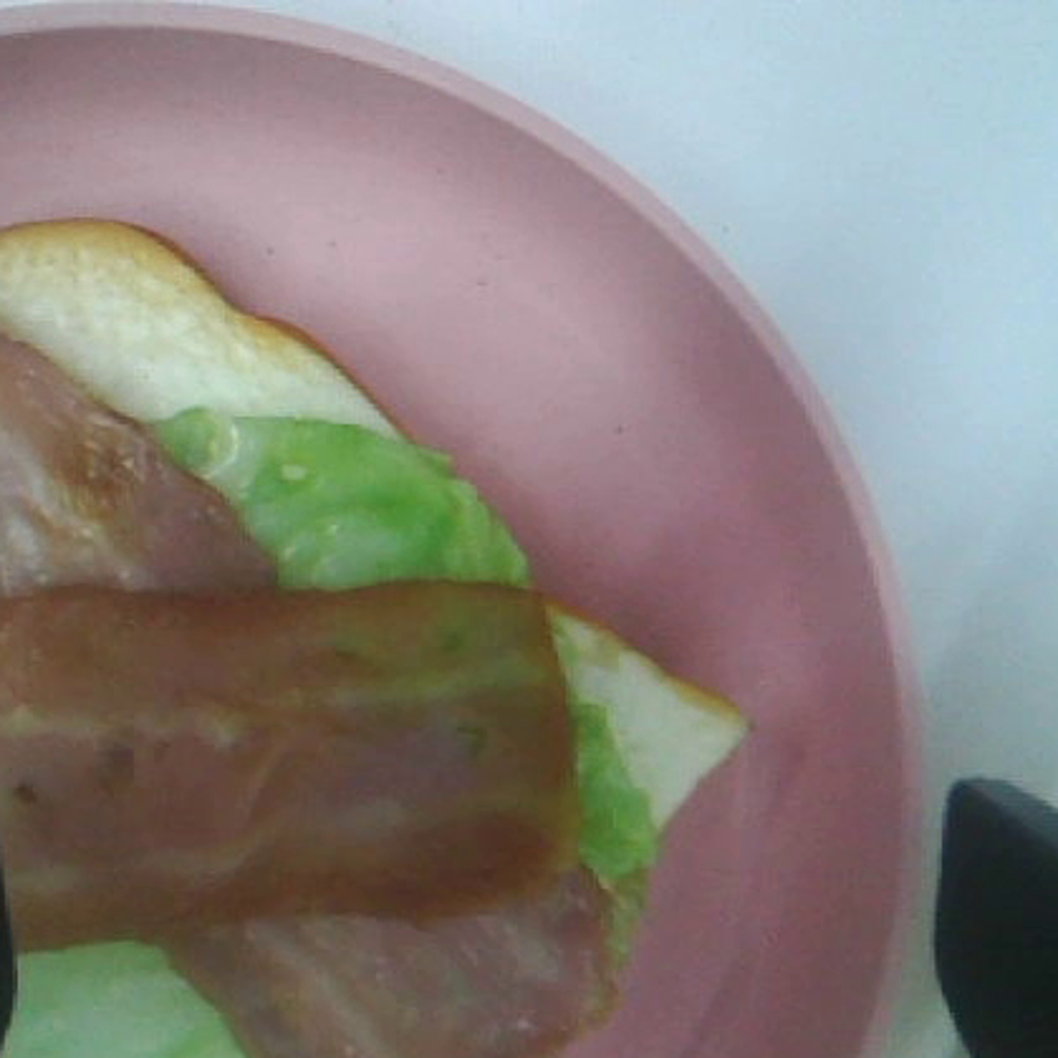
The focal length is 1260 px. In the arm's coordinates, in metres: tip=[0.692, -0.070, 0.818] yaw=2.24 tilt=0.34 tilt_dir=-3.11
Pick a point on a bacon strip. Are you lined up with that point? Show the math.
Bacon strip: at (180, 758)
Where the gripper would land: (374, 760)
Error right in the picture ~ -0.025 m
Error up in the picture ~ 0.003 m
Picture right, in the arm's axes = (cos(yaw), sin(yaw)) = (cos(2.24), sin(2.24)) = (-0.620, 0.784)
Picture up, in the arm's axes = (-sin(yaw), cos(yaw)) = (-0.784, -0.620)
Move = error right * picture right + error up * picture up = -0.025 * (-0.620, 0.784) + 0.003 * (-0.784, -0.620) = (0.013, -0.021) m
Target = tip + move = (0.692, -0.070) + (0.013, -0.021) = (0.705, -0.091) m
Distance to move = sqrt(0.013**2 + (-0.021)**2) = 0.025 m
Lined up (within 0.02 m)? 0.025 >= 0.02, so no
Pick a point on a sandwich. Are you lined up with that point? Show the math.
Sandwich: at (39, 486)
Where the gripper would land: (374, 760)
Error right in the picture ~ -0.041 m
Error up in the picture ~ 0.036 m
Picture right, in the arm's axes = (cos(yaw), sin(yaw)) = (cos(2.24), sin(2.24)) = (-0.620, 0.784)
Picture up, in the arm's axes = (-sin(yaw), cos(yaw)) = (-0.784, -0.620)
Move = error right * picture right + error up * picture up = -0.041 * (-0.620, 0.784) + 0.036 * (-0.784, -0.620) = (-0.003, -0.054) m
Target = tip + move = (0.692, -0.070) + (-0.003, -0.054) = (0.689, -0.124) m
Distance to move = sqrt((-0.003)**2 + (-0.054)**2) = 0.054 m
Lined up (within 0.02 m)? 0.054 >= 0.02, so no
